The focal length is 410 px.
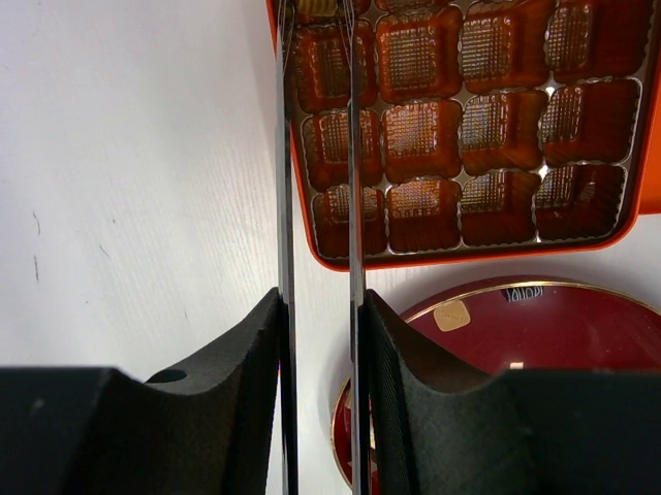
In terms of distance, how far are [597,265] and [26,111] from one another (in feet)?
1.363

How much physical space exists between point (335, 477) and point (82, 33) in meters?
0.426

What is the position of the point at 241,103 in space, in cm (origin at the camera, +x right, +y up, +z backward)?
(-5.9, 9.5, -26.3)

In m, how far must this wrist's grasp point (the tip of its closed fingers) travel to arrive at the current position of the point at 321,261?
0.094

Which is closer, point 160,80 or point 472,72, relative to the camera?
point 472,72

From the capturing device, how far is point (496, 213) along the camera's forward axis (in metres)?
0.245

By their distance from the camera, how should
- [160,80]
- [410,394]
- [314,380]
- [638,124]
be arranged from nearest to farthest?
[410,394]
[638,124]
[160,80]
[314,380]

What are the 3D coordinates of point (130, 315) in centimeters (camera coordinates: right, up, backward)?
(-16.9, -5.5, -33.9)

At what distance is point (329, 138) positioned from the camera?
0.758 ft

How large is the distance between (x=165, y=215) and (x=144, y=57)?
10.6 centimetres

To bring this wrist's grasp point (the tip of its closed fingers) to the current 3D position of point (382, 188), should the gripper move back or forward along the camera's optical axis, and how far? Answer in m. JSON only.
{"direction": "forward", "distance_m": 0.084}

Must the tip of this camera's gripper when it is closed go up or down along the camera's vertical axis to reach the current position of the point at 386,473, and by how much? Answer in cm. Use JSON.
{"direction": "down", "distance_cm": 2.9}

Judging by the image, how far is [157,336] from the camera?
346 millimetres

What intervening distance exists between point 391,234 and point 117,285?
0.751 feet

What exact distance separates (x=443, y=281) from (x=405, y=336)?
0.709 feet

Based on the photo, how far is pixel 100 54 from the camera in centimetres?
25.7

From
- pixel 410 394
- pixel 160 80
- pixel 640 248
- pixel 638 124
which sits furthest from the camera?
pixel 640 248

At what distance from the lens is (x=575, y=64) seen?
0.690 feet

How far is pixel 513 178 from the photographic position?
0.228m

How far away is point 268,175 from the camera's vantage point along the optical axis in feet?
0.923

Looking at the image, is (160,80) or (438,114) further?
(160,80)

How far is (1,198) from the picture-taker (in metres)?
0.303

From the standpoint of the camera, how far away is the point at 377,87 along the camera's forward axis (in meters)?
0.221

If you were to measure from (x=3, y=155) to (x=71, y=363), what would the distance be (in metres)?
0.189

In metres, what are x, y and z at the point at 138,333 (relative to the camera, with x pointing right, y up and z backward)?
(-0.165, -0.072, -0.346)

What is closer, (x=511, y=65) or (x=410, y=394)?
(x=410, y=394)

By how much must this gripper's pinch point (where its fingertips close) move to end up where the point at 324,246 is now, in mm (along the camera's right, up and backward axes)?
(-1, 20, -96)
